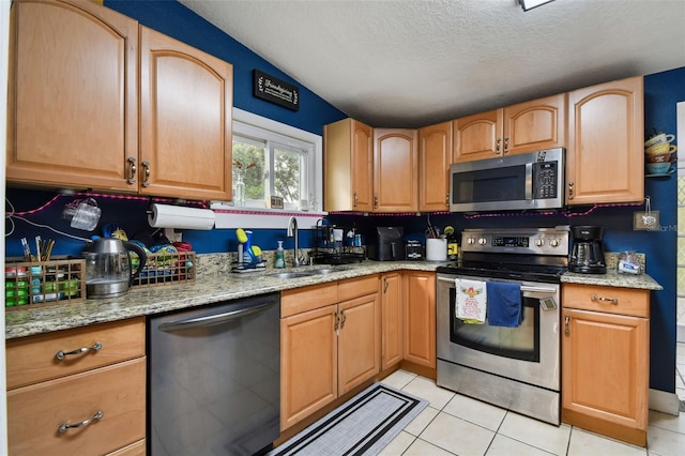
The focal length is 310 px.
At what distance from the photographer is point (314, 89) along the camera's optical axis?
263cm

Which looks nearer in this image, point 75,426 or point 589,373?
point 75,426

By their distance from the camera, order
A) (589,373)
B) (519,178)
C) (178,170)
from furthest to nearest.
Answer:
(519,178)
(589,373)
(178,170)

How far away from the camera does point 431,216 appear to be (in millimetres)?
3143

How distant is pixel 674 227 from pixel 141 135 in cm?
319

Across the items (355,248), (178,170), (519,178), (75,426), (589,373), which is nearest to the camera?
(75,426)

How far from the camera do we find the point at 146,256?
1.40 meters

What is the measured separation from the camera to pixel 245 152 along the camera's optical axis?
2287 millimetres

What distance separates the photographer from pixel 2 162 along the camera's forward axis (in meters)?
0.71

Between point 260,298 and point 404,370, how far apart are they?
1656 millimetres

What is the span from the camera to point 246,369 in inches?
58.1

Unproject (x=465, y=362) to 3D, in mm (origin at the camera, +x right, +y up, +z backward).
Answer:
(880, -965, -2238)

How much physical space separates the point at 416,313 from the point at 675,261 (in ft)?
5.69

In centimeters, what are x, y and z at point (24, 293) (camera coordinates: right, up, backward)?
(-114, -24, -111)

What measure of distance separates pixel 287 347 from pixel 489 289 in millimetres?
1359

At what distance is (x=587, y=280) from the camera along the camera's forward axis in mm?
1813

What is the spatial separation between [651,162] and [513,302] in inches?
51.6

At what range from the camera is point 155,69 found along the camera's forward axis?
1442mm

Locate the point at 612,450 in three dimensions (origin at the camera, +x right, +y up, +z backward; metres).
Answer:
(1.47, -1.21, -1.69)

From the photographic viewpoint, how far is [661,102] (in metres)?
2.10

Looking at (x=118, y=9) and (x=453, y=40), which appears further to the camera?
(x=453, y=40)

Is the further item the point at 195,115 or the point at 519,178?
the point at 519,178

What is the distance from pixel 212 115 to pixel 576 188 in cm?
238
